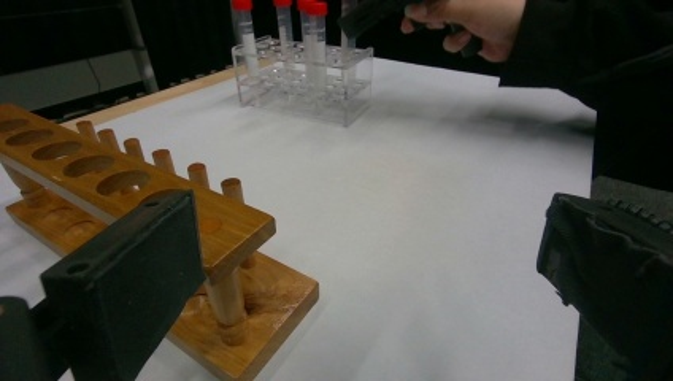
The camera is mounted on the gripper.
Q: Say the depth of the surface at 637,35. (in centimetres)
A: 32.1 cm
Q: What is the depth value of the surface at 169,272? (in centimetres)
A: 7.3 cm
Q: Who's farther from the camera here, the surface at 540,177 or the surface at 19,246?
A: The surface at 540,177
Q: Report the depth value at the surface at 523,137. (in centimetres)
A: 38.3 cm
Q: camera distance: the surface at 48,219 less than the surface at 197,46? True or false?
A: True
